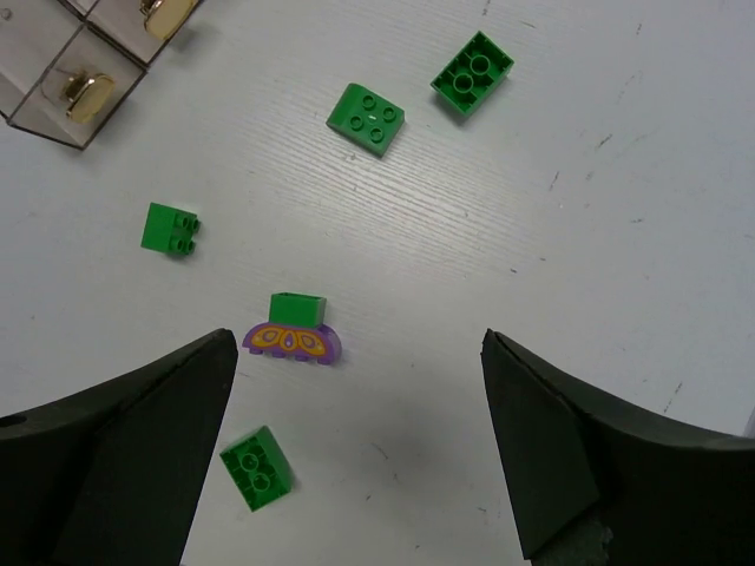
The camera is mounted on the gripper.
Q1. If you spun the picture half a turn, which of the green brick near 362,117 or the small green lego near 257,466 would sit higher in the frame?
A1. the small green lego

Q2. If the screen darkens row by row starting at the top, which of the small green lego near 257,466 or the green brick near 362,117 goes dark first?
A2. the green brick

